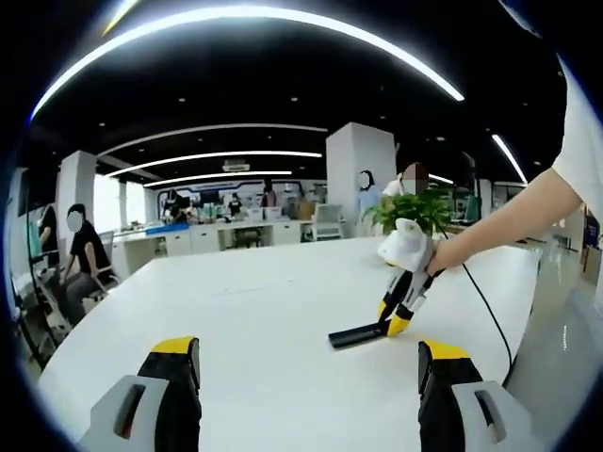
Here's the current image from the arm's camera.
How far off is the spot at (195, 143) from whoever took this picture? Reply in plain English.
=> From where the picture was taken, the spot at (195, 143) is about 328 centimetres away.
Camera distance of the spot at (202, 363)? Reply in plain English.
=> The spot at (202, 363) is at a depth of 25 centimetres.
How far does the spot at (277, 398) lie from the point of view of this shot? Reply in plain English.
=> Seen from the camera, the spot at (277, 398) lies at a depth of 20 centimetres.
How much greater is the camera distance to the spot at (398, 345) than to the spot at (439, 349)? Reply in plain English.
=> The additional distance from the camera to the spot at (398, 345), beyond the spot at (439, 349), is 22 centimetres.
Is it the spot at (351, 139) or the spot at (205, 167) that's farther from the camera? Reply in plain English.
=> In terms of distance to the camera, between the spot at (351, 139) and the spot at (205, 167) the larger belongs to the spot at (205, 167).
How much distance lies between the spot at (205, 167) and the spot at (398, 345), point to point? Reply in plain English.
=> The actual distance between the spot at (205, 167) and the spot at (398, 345) is close to 547 centimetres.
